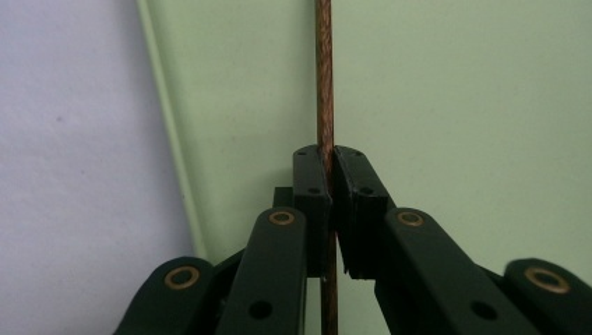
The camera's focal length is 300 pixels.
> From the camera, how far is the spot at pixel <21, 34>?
Depth: 97 mm.
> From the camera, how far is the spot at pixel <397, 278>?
Depth: 69 mm.
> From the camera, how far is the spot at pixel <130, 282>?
Depth: 95 mm.
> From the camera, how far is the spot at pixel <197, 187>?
Depth: 104 mm.
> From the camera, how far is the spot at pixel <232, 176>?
Depth: 109 mm.
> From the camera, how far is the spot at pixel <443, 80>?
Depth: 153 mm.
